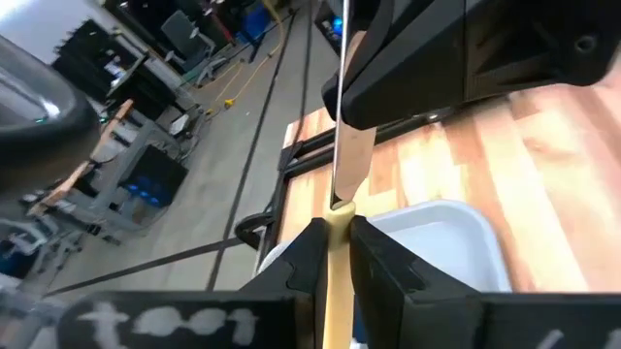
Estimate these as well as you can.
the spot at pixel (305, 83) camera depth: 9ft
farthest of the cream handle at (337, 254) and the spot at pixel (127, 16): the spot at pixel (127, 16)
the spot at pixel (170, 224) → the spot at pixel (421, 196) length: 10ft
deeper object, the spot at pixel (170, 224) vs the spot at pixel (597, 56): the spot at pixel (170, 224)
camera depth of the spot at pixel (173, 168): 11ft
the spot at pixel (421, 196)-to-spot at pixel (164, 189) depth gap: 9ft
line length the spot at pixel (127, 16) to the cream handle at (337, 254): 17ft
